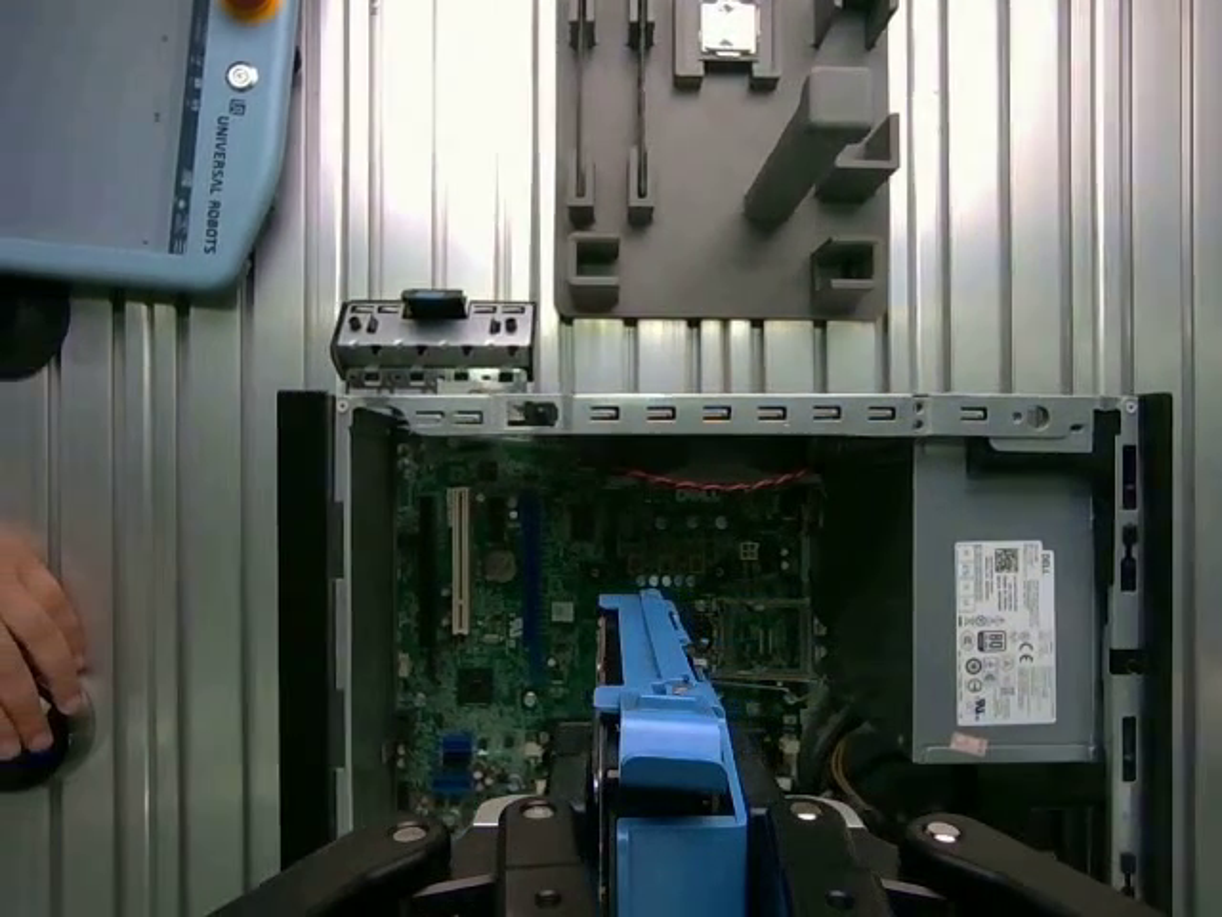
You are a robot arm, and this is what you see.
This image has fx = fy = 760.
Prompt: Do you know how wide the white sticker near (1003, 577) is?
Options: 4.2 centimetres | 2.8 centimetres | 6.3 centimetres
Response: 4.2 centimetres

